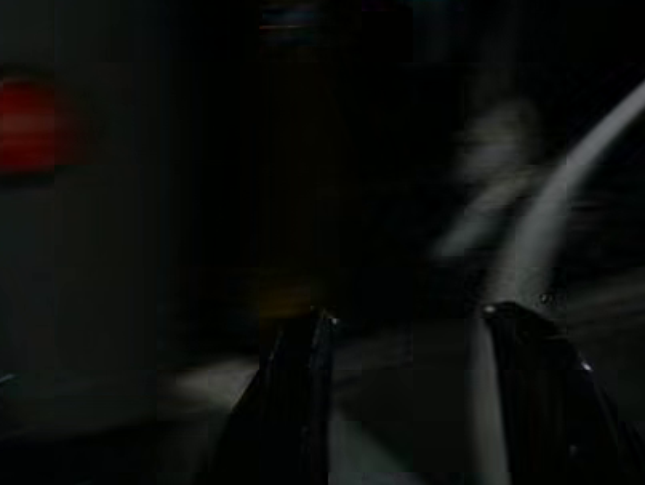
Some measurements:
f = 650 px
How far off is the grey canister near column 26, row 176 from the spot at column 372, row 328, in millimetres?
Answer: 256 millimetres
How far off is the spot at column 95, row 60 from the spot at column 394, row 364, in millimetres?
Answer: 282 millimetres
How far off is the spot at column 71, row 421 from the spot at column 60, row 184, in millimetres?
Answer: 125 millimetres
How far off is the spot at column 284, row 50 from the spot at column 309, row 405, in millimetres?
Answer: 293 millimetres
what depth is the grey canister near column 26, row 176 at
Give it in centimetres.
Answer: 26.0 centimetres
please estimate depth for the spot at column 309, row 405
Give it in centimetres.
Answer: 8.2 centimetres
